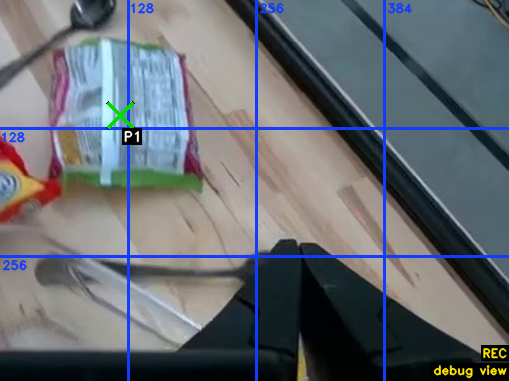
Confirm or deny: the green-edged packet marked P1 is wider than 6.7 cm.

yes

